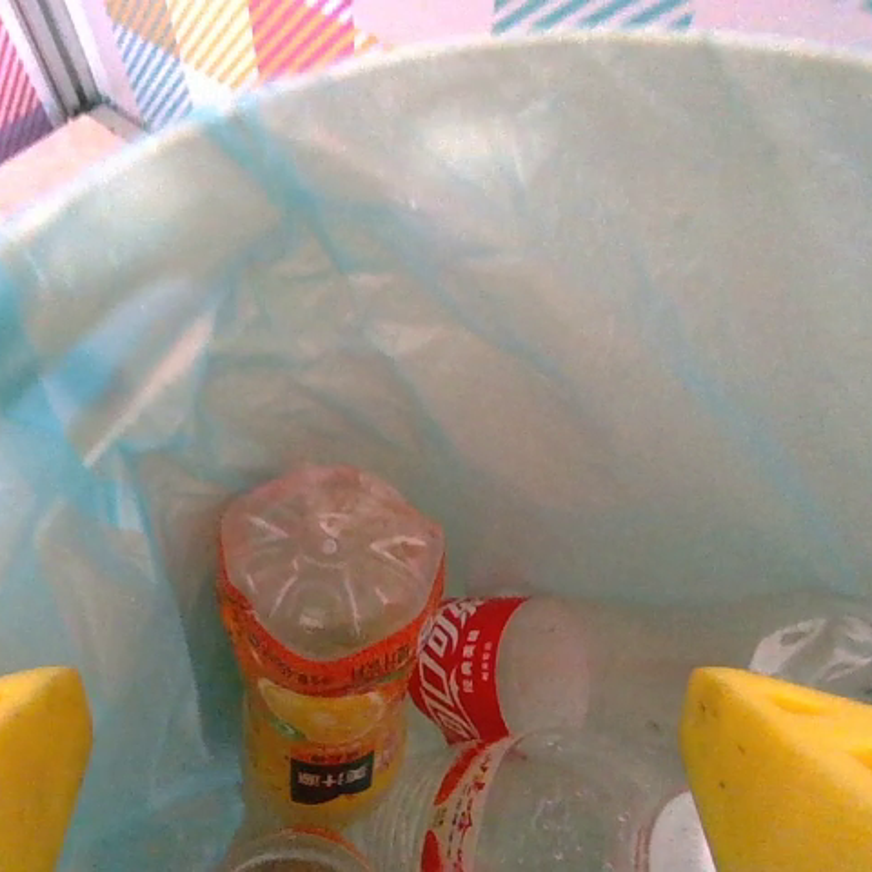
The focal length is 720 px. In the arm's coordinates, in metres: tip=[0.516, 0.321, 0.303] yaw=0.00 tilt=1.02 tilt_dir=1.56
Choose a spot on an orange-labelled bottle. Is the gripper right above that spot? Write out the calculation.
Orange-labelled bottle: at (329, 627)
Going straight down, the gripper lands at: (376, 819)
Offset right in the picture ≈ -0.012 m
Offset up in the picture ≈ 0.035 m
Picture right, in the arm's axes = (cos(yaw), sin(yaw)) = (cos(0.00), sin(0.00)) = (1.000, 0.000)
Picture up, in the arm's axes = (-sin(yaw), cos(yaw)) = (0.000, 1.000)
Move = offset right * picture right + offset up * picture up = -0.012 * (1.000, 0.000) + 0.035 * (0.000, 1.000) = (-0.012, 0.035) m
New position = tip + move = (0.516, 0.321) + (-0.012, 0.035) = (0.504, 0.356) m
Length of the move = sqrt((-0.012)^2 + 0.035^2) = 0.037 m
Lined up (within 0.02 m)? 0.037 >= 0.02, so no
